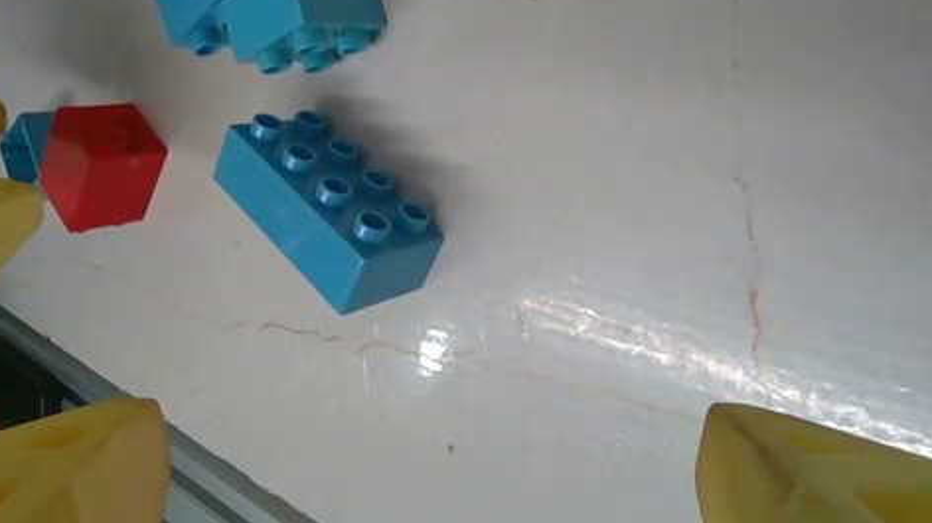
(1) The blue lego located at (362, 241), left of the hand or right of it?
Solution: left
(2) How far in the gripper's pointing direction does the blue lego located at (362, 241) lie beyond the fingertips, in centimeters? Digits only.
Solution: 9.9
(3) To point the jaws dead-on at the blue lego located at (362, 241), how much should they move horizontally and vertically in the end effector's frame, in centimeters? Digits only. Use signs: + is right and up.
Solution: (-1.8, -3.5)
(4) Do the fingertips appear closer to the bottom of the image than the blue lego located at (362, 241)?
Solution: yes
